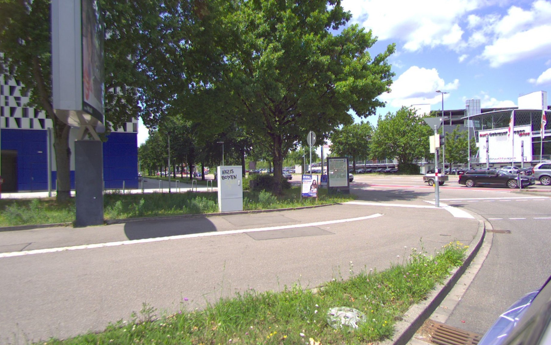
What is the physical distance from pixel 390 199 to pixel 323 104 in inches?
253

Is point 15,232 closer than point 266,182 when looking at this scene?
Yes

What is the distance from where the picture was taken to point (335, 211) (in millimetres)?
10355

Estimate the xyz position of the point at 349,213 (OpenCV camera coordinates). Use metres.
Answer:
(2.40, 1.30, 9.92)

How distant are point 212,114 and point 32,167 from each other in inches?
686

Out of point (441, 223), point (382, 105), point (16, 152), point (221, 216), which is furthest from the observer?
point (16, 152)

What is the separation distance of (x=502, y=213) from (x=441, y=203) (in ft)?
12.3

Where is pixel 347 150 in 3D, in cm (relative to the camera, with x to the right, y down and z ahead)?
(1623, -490, 6859)

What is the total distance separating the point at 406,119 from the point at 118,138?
5296 centimetres

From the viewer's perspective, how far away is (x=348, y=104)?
52.3 ft

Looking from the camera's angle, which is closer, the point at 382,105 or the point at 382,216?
the point at 382,216

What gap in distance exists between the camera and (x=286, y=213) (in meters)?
9.67

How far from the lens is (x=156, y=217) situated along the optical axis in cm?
857

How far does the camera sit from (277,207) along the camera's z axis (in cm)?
1065

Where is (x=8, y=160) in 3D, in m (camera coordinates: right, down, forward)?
(-25.66, -1.08, 28.32)

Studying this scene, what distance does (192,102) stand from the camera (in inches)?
603

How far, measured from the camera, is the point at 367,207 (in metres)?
11.9

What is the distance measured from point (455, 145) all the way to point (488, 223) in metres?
44.4

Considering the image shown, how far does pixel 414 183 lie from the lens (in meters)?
30.0

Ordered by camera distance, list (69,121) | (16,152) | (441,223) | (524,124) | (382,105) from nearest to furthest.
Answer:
(69,121) → (441,223) → (382,105) → (16,152) → (524,124)

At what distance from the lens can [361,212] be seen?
33.4 ft

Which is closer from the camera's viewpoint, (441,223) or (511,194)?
(441,223)

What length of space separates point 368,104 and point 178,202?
1167 cm
